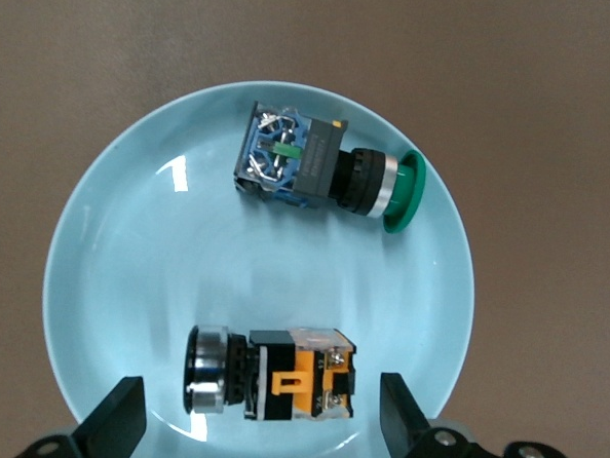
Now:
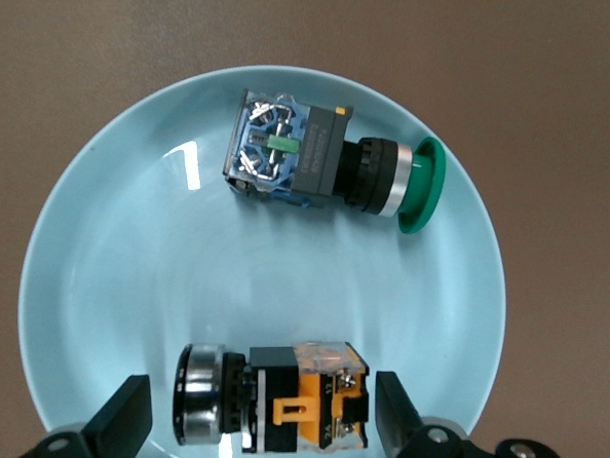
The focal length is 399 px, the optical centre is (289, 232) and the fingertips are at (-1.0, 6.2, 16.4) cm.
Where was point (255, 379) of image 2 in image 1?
[258, 354]
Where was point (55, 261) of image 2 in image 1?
[76, 249]
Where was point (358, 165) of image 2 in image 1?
[351, 172]
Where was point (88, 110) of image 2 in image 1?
[109, 113]
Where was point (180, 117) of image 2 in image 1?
[193, 123]
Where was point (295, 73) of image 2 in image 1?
[297, 89]
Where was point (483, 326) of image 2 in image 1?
[454, 318]
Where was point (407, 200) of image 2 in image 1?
[391, 204]
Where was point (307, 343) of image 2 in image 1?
[300, 329]
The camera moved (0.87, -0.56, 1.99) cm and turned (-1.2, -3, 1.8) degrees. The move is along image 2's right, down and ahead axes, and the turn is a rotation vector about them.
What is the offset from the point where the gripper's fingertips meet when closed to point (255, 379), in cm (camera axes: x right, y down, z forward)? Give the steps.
Same point in image 1: (258, 354)
Lens distortion: small
Without the rotation = (258, 354) rotated by (1.2, 3, -1.8) degrees = (283, 345)
Parallax in y = 345 - 379 = -34 px
Pixels from centre = 345 - 232 = 113 px
Depth = (focal length × move down - pixels from centre × move ahead) / parallax = (399 × (-0.56) - 113 × 1.99) / (-34) = (-223.44 - 224.87) / (-34) = -448.31 / (-34) = 13.2 cm
Right of the camera = (x - centre x) × depth / focal length = (255 - 289) × 13.2 / 399 = -1.1 cm
Down from the camera = (y - centre y) × depth / focal length = (379 - 232) × 13.2 / 399 = 4.9 cm
From the fingertips = (right, down, depth) - fingertips = (-1.1, 4.9, 13.2) - (-1.0, 6.2, 16.4) = (-0.1, -1.3, -3.2) cm
Would closing now pinch that exact spot? maybe
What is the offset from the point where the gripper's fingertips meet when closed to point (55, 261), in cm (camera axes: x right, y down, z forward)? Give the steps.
Same point in image 1: (76, 249)
Lens distortion: small
Without the rotation = (76, 249) rotated by (1.2, 3, -1.8) degrees = (103, 246)
Parallax in x = 103 - 55 = 48 px
Pixels from centre = 103 - 289 = -186 px
Depth = (focal length × move right - pixels from centre × move ahead) / parallax = (399 × 0.87 - (-186) × 1.99) / 48 = (347.13 - (-370.14)) / 48 = 717.27 / 48 = 14.9 cm
Right of the camera = (x - centre x) × depth / focal length = (55 - 289) × 14.9 / 399 = -8.7 cm
Down from the camera = (y - centre y) × depth / focal length = (261 - 232) × 14.9 / 399 = 1.1 cm
From the fingertips = (right, down, depth) - fingertips = (-8.7, 1.1, 14.9) - (-1.0, 6.2, 16.4) = (-7.7, -5.1, -1.5) cm
Would closing now pinch that exact spot? no
